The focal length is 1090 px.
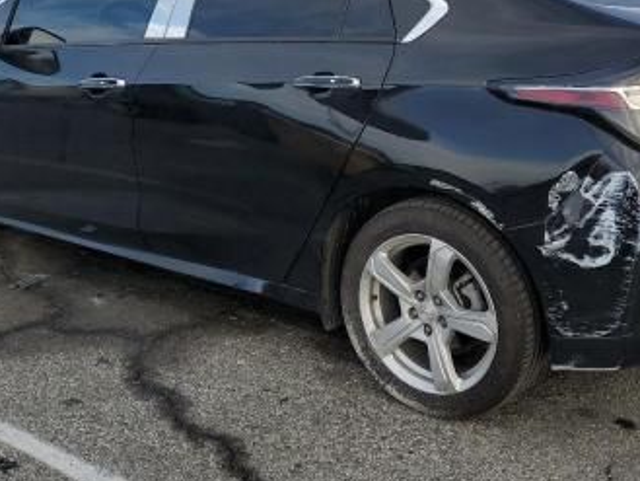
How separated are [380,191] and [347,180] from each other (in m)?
0.12

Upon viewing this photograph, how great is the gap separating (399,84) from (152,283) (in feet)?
5.94

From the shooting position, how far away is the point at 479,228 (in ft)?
10.8

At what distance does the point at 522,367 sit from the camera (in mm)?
3338

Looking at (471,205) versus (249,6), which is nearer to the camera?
(471,205)

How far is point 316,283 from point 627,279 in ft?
3.68

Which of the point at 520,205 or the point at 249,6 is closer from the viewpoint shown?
the point at 520,205

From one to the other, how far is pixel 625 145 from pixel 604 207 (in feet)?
0.61

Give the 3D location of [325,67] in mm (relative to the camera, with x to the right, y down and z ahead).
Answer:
(19, -581, 3622)

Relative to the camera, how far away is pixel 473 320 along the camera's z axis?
342 cm

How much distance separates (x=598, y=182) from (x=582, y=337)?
481 mm

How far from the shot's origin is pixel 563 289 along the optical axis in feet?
10.5

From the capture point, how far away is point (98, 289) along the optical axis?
4742 mm

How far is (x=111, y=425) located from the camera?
3582mm

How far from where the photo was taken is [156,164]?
163 inches

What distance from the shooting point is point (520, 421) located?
359 cm

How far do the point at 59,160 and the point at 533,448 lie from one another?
90.6 inches

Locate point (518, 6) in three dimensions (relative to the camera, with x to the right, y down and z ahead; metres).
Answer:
(0.62, -0.72, 3.33)

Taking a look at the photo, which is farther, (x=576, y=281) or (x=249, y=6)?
(x=249, y=6)

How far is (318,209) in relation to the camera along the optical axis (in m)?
3.68

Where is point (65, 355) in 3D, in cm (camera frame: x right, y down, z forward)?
(-95, 42, 411)
